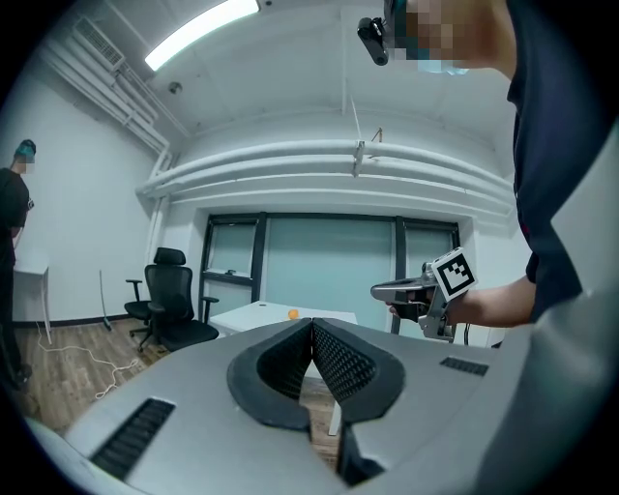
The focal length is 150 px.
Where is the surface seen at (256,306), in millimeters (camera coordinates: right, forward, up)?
(-470, 1165, -534)

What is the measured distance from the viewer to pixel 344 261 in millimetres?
1708

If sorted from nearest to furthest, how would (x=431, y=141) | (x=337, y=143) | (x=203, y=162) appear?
1. (x=337, y=143)
2. (x=203, y=162)
3. (x=431, y=141)

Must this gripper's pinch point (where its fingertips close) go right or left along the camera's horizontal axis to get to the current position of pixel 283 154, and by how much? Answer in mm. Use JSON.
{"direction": "left", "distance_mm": 231}

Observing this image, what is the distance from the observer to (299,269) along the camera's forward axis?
1.762m

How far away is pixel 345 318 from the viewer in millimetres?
1069

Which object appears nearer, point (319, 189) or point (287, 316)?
point (287, 316)

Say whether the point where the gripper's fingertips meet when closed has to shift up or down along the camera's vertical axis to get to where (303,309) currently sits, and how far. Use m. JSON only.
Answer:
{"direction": "down", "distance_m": 0.522}

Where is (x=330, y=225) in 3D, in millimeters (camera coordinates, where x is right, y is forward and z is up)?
(239, 1799, 248)

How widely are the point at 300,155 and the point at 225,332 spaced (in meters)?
1.393

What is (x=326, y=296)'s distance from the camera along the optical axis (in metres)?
1.669

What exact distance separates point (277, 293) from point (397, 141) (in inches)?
96.44

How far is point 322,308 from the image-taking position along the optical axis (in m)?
1.651

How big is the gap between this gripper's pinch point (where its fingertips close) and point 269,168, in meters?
1.458

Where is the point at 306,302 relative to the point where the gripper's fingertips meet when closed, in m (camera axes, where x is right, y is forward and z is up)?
(-0.069, 1.578, -0.630)

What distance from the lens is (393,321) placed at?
4.865 feet

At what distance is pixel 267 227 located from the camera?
1.883 m

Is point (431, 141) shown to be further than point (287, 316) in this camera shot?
Yes

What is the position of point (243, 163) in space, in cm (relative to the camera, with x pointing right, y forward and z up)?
(-68.6, 128.6, 82.7)

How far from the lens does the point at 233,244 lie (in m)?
1.927

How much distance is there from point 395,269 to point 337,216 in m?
0.956

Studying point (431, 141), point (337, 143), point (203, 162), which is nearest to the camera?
point (337, 143)

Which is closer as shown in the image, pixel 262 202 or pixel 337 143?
pixel 337 143

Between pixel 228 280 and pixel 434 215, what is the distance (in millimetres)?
2754

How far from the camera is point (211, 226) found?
195.7 centimetres

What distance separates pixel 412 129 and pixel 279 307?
2.753 metres

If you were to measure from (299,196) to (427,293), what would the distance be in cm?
148.9
